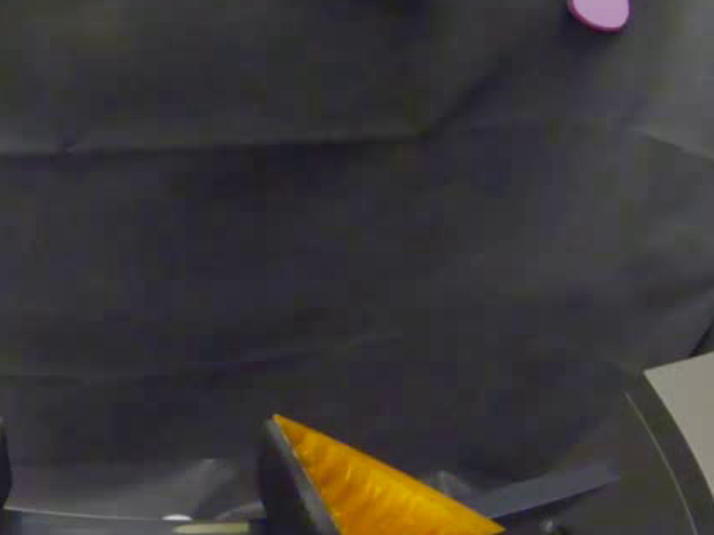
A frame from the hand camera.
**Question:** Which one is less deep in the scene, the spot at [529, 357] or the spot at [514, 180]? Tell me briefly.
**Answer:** The spot at [514, 180] is closest.

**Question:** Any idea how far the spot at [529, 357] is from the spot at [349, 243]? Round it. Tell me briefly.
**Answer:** Roughly 16 in.

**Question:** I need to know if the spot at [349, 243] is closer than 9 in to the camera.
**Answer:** no

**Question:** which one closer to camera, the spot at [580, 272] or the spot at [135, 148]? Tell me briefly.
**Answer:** The spot at [135, 148] sits closer.

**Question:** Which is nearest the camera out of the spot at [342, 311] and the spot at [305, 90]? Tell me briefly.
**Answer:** I'd say the spot at [305, 90].

